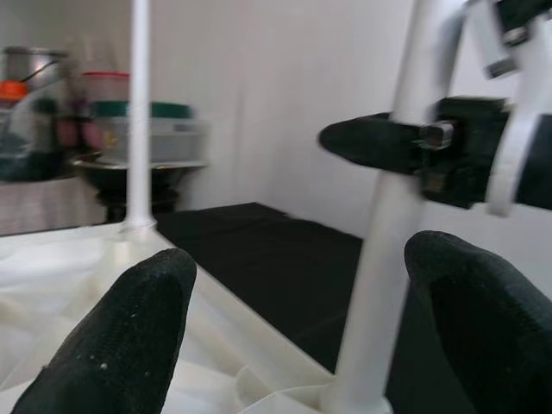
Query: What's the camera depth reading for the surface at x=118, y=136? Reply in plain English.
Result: Roughly 945 mm.
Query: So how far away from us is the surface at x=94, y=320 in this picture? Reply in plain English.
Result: 64 mm, roughly.
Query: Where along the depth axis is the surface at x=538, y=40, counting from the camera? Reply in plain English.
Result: Close to 172 mm.
